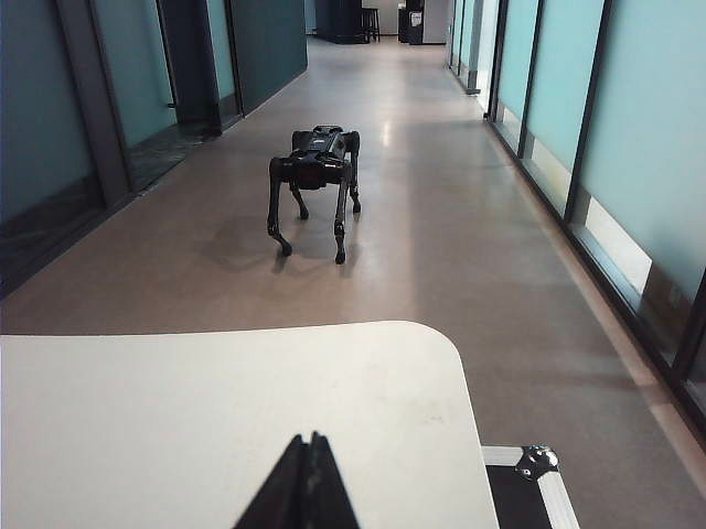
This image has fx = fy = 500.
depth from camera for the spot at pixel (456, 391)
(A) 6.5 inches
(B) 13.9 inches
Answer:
B
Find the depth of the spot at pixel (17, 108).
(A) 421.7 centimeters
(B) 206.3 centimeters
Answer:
B
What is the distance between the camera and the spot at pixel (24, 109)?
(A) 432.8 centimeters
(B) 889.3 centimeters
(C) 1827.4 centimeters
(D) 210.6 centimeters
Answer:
D
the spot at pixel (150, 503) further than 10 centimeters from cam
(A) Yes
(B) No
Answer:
A
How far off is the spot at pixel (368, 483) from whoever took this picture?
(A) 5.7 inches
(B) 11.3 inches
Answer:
B
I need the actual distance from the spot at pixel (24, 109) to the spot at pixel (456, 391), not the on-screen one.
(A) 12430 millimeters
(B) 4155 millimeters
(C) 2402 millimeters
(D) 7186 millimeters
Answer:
C
